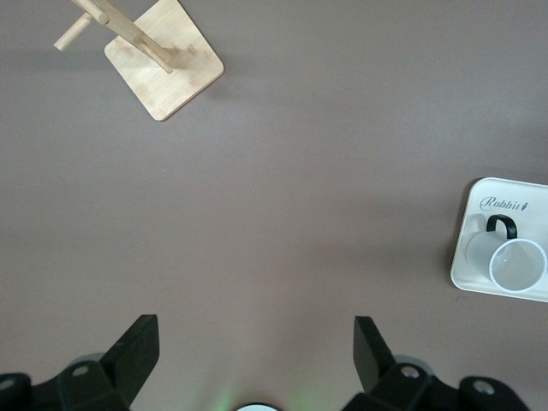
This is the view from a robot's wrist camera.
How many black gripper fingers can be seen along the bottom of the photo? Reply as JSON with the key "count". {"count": 2}
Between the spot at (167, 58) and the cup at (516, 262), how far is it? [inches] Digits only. 28.7
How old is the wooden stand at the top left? Can't tell from the photo
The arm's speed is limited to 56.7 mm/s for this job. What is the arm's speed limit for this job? 56.7 mm/s
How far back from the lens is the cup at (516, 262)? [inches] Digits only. 23.8
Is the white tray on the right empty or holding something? Holding something
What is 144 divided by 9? 144 divided by 9 is 16.
